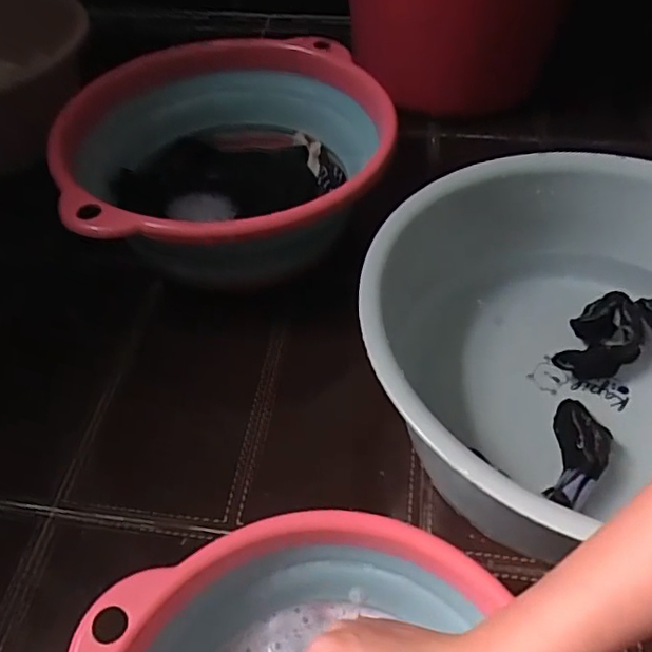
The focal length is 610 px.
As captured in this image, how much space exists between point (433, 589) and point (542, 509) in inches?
3.78

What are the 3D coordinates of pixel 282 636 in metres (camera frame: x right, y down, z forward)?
(-0.030, 0.213, 0.420)

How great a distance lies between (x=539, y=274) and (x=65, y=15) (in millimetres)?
747

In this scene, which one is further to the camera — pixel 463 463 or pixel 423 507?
pixel 423 507

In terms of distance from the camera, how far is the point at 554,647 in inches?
10.82

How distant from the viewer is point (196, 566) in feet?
1.24

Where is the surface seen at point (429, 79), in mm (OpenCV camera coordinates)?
(186, -440, 1098)

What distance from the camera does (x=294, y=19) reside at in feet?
3.64

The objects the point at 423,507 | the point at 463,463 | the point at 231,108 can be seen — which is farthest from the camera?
the point at 231,108

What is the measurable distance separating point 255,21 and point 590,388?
911mm

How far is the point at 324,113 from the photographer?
75.9 centimetres

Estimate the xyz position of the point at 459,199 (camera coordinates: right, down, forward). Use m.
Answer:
(0.122, -0.115, 0.560)

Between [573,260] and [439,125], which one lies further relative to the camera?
[439,125]

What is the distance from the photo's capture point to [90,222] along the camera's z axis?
0.54 m

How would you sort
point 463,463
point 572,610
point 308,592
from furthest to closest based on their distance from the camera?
point 308,592 → point 463,463 → point 572,610

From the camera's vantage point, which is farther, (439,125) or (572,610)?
(439,125)

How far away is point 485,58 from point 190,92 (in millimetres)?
537

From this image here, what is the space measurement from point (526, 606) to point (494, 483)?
0.08 m

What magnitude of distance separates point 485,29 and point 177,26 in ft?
1.88

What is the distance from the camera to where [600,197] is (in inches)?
22.89

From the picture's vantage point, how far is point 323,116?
29.99 inches

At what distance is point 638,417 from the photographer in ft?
1.75

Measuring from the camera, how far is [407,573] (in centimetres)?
40.2
